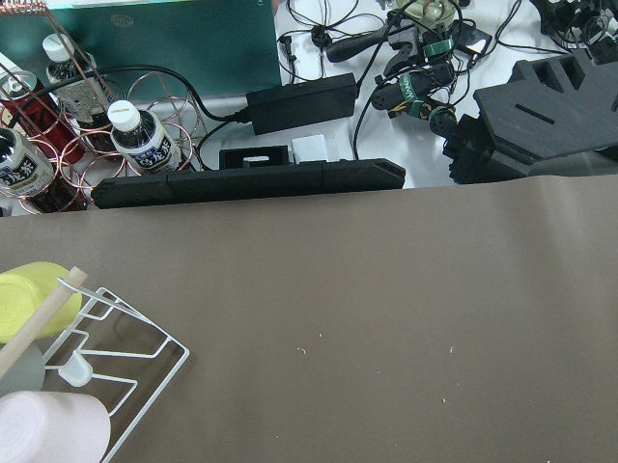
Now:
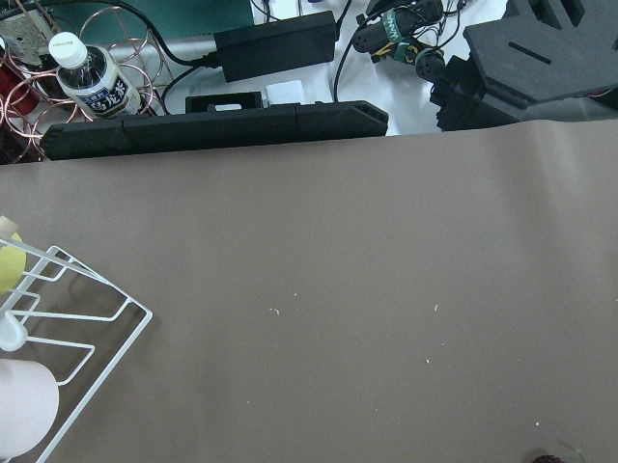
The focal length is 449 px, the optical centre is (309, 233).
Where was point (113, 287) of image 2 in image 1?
[155, 327]
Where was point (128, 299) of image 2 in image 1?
[168, 338]
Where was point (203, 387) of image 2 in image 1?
[235, 421]
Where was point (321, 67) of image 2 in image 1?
[341, 121]
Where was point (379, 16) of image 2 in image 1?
[396, 78]
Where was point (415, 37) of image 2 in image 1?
[429, 95]
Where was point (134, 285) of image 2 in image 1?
[174, 325]
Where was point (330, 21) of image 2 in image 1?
[351, 82]
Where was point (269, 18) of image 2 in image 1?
[295, 78]
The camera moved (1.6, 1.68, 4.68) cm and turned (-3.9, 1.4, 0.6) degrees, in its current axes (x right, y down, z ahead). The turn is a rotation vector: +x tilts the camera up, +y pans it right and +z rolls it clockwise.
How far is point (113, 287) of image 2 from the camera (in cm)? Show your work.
Same point in image 1: (155, 327)
Lens distortion: small
With the camera's turn undone = (155, 327) rotated by (3.9, -1.4, -0.6) degrees = (145, 298)
Shift in x = 145 - 113 = 32 px
Pixels from centre = 145 - 309 = -164 px
Depth = (focal length × move right - pixels from centre × move ahead) / shift = (449 × 1.6 - (-164) × 4.68) / 32 = (718.4 - (-767.52)) / 32 = 1485.92 / 32 = 46.4 cm
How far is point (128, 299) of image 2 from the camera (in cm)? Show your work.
Same point in image 1: (168, 338)
Lens distortion: small
With the camera's turn undone = (168, 338) rotated by (3.9, -1.4, -0.6) degrees = (159, 308)
Shift in x = 159 - 128 = 31 px
Pixels from centre = 159 - 309 = -150 px
Depth = (focal length × move right - pixels from centre × move ahead) / shift = (449 × 1.6 - (-150) × 4.68) / 31 = (718.4 - (-702)) / 31 = 1420.4 / 31 = 45.8 cm
